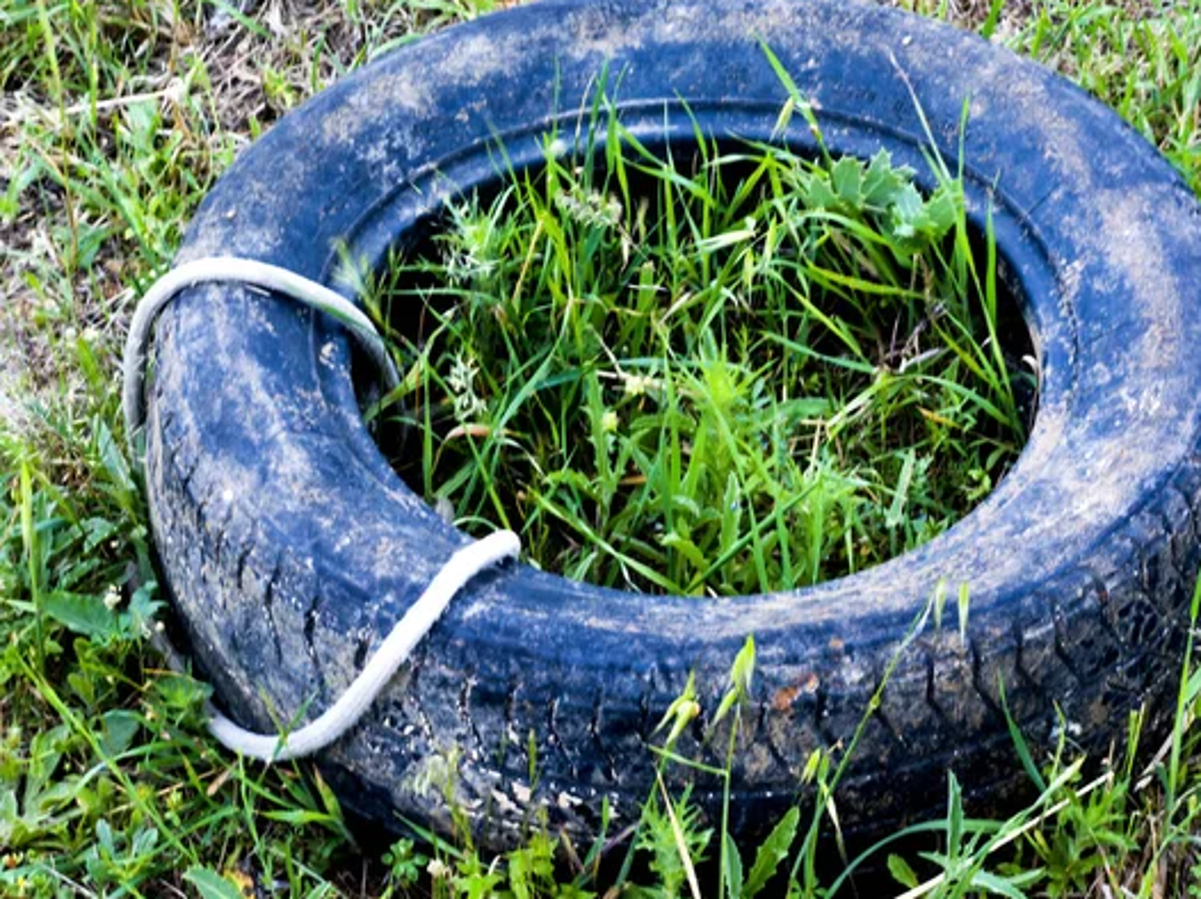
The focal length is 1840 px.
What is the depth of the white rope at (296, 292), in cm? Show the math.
Opposite edges: (121, 392), (385, 343)
Real size ≈ 36.8 cm
Apparent size = √((385 − 121)² + (392 − 343)²) = 269 px
Depth = focal length × real size ÷ apparent size = 1840 × 36.8 ÷ 269 = 251.7 cm
